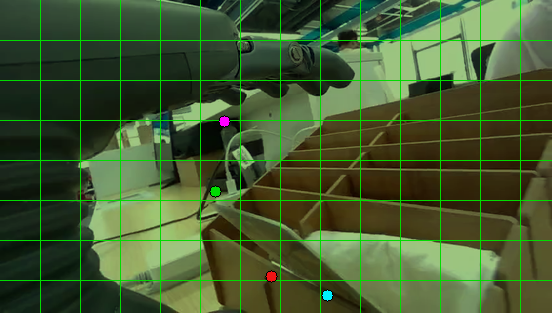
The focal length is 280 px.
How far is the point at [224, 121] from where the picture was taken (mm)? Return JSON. {"answer_mm": 1134}
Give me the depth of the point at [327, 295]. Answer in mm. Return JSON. {"answer_mm": 121}
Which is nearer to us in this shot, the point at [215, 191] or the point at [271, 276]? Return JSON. {"answer": "point at [271, 276]"}
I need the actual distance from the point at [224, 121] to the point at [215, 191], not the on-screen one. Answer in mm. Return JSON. {"answer_mm": 357}
